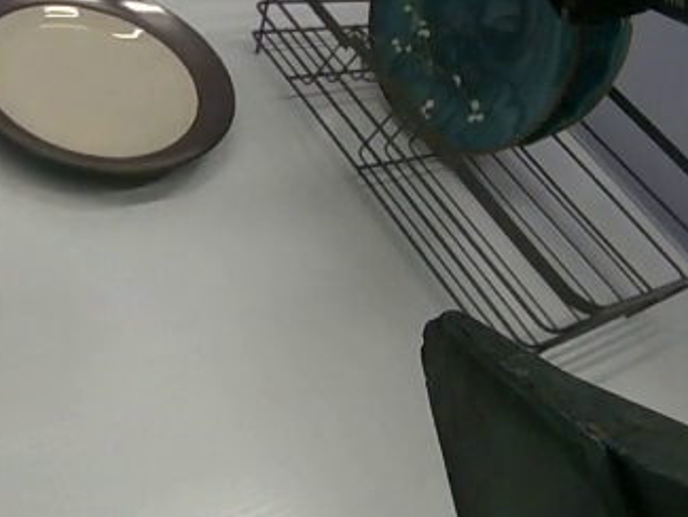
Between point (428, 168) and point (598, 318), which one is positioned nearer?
point (598, 318)

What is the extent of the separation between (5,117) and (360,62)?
14.61 inches

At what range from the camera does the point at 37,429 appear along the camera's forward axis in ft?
1.405

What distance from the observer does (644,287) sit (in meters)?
0.767

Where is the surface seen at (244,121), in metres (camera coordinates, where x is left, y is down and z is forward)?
(0.082, -0.111, 0.668)

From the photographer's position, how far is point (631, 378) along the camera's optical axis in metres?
0.696

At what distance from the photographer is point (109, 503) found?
42.3 cm

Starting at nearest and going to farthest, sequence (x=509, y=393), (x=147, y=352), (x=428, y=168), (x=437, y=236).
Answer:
(x=509, y=393), (x=147, y=352), (x=437, y=236), (x=428, y=168)

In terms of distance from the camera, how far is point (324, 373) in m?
0.542

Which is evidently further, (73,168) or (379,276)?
(379,276)

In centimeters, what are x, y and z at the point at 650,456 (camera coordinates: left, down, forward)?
(-2.9, 1.9, 8.5)

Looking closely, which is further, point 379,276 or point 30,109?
point 379,276

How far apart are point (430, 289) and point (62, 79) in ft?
1.044

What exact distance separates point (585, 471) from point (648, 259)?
2.471ft

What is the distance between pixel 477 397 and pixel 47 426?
36.2cm

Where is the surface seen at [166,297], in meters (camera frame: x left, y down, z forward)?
(0.114, 0.025, 0.521)

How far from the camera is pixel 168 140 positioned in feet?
1.961

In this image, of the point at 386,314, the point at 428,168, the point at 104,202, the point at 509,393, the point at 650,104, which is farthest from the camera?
the point at 650,104

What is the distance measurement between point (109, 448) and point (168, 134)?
253 millimetres

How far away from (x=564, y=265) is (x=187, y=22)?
391 millimetres

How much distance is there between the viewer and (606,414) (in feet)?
0.327

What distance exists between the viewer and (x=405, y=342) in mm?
593

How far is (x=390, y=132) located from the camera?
2.455ft
